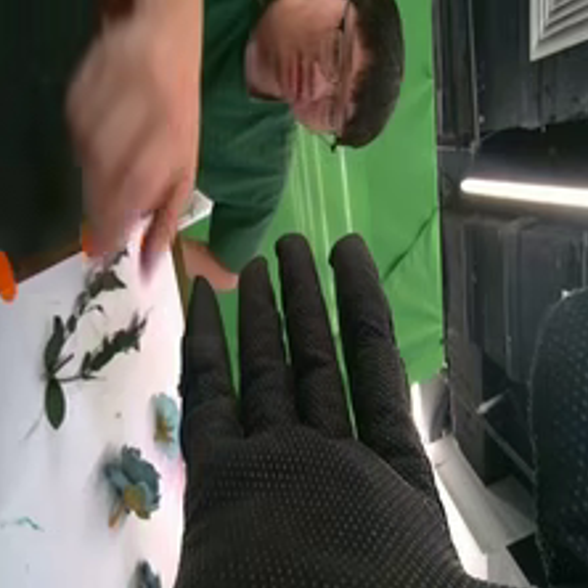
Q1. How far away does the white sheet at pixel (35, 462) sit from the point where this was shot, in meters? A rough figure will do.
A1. Somewhere near 0.17 meters.

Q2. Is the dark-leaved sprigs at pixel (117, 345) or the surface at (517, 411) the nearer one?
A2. The dark-leaved sprigs at pixel (117, 345) is closer.

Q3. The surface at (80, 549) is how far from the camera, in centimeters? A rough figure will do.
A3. Depth: 19 centimeters.

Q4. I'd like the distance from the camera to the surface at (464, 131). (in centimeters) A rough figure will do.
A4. Around 269 centimeters.

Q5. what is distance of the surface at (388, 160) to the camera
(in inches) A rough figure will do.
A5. It's about 56 inches away.

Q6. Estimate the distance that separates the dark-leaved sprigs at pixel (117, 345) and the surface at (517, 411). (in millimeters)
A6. Looks like 3429 millimeters.

